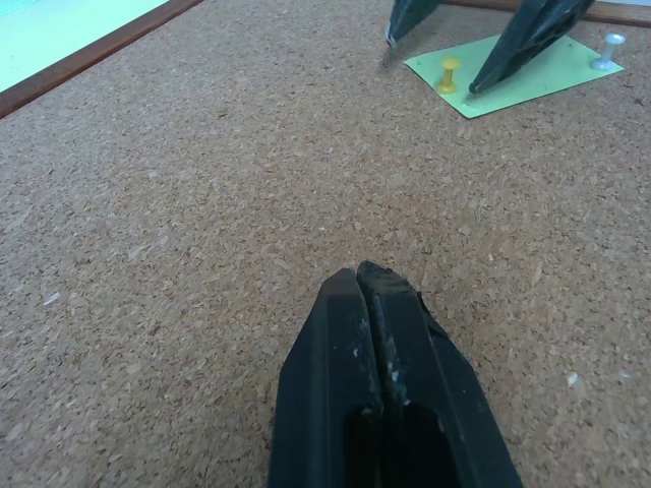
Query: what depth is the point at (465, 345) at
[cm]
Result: About 9 centimetres
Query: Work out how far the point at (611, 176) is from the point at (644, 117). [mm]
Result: About 38 millimetres
